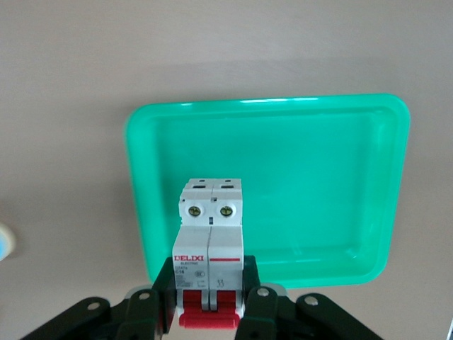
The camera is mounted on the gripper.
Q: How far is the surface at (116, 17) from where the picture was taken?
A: Around 30.1 centimeters.
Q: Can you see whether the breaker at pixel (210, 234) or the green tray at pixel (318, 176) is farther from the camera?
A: The green tray.
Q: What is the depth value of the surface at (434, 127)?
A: Around 34.9 centimeters.
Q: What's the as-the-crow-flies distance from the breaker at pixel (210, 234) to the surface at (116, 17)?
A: Around 27.8 centimeters.
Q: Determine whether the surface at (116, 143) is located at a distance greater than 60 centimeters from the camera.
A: No.
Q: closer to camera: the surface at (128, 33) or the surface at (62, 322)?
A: The surface at (62, 322).
